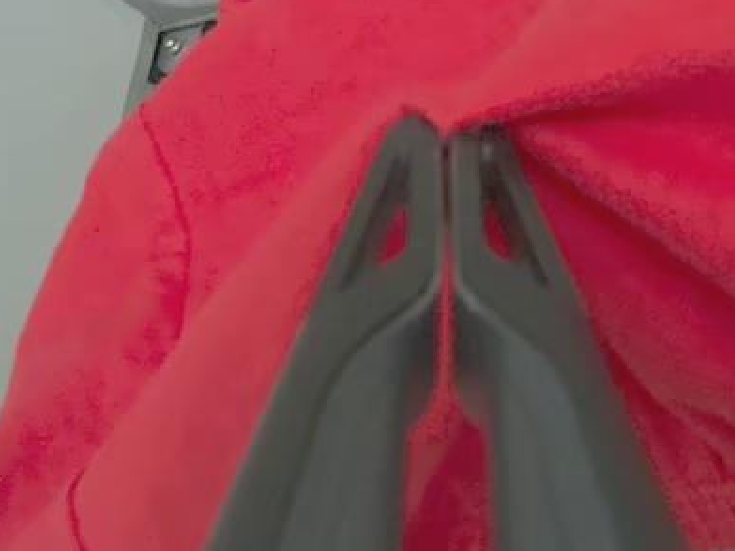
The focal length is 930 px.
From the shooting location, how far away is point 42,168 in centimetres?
62.9

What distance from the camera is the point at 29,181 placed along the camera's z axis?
0.619 m

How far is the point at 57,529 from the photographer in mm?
175

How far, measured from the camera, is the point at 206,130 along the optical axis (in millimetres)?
176

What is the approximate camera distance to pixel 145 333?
0.178m
